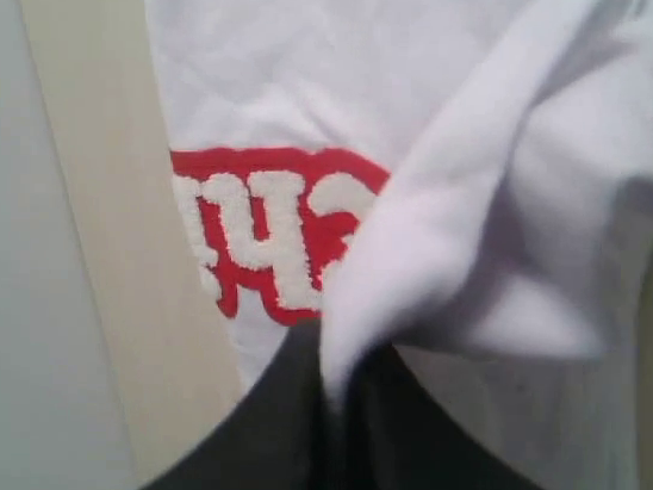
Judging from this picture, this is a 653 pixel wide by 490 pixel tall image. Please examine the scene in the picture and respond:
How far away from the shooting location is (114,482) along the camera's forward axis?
1.773 feet

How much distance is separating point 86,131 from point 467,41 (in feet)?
0.982

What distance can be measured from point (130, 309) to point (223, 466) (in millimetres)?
401

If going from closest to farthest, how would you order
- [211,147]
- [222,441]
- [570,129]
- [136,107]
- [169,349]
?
1. [222,441]
2. [570,129]
3. [211,147]
4. [136,107]
5. [169,349]

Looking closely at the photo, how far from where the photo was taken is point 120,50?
32.9 centimetres

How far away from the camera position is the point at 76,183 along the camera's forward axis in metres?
0.431

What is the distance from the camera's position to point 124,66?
33.2cm

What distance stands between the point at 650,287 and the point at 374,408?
4.86 inches

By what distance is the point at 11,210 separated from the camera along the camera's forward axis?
41.7cm

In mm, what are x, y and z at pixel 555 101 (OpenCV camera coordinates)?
(60, -37, 151)

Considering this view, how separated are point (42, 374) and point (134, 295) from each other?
102 mm

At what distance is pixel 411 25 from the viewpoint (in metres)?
0.185

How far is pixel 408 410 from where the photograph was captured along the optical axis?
3.30 inches

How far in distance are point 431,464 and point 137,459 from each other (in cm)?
54.0

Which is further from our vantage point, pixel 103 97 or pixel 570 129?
pixel 103 97

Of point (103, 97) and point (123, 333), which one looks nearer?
point (103, 97)

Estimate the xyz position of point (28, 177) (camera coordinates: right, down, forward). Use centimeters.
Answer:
(-21.2, -4.9, 42.1)

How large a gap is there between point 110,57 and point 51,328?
0.745ft

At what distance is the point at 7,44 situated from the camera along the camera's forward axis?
0.391 metres

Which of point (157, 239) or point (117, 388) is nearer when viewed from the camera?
point (157, 239)

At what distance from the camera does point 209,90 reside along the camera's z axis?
0.845ft

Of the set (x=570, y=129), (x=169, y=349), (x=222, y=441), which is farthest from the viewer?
(x=169, y=349)

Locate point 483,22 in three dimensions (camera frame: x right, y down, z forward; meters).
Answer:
(0.046, -0.065, 0.168)
